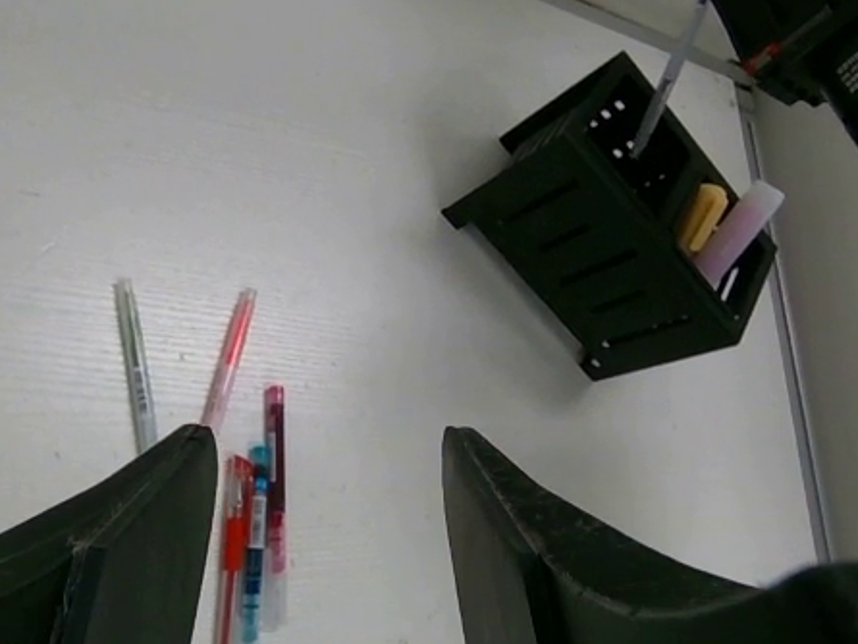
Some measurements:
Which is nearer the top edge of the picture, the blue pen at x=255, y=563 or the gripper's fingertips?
the gripper's fingertips
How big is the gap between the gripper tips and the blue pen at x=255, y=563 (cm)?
30.5
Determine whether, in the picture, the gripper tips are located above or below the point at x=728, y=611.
above
